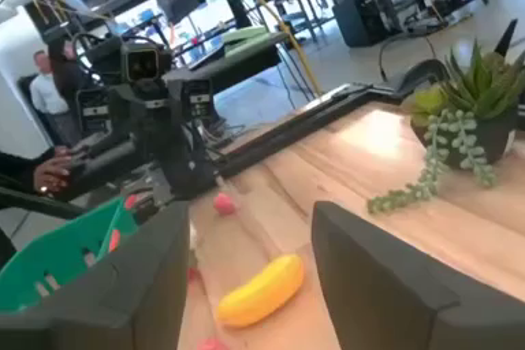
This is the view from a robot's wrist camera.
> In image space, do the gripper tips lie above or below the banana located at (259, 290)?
above
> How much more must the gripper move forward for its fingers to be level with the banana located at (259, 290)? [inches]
8.8 in
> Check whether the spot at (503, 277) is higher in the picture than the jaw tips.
no
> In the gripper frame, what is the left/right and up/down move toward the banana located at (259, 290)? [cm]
right 2.8 cm and down 20.7 cm
